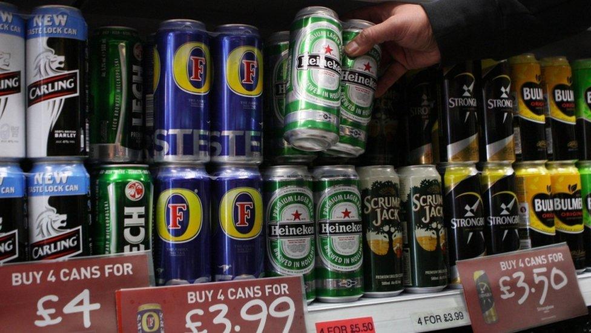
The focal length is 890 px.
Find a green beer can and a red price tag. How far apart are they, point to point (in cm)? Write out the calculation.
Green beer can: pixel (115, 96), depth ≈ 105.2 cm
Red price tag: pixel (216, 307), depth ≈ 97.1 cm
Gap in the image plane ≈ 26.7 cm
Depth gap = 105.2 - 97.1 = 8.1 cm
Straight-line distance = √(gap in the image plane² + depth gap²) = √(26.7² + 8.1²) = 27.9 cm
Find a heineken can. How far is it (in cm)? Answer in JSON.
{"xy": [313, 79], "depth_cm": 103.5}
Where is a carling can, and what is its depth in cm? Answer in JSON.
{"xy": [56, 83], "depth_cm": 98.4}
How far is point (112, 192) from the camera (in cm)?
100.2
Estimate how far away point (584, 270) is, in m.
1.310
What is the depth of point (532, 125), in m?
1.286
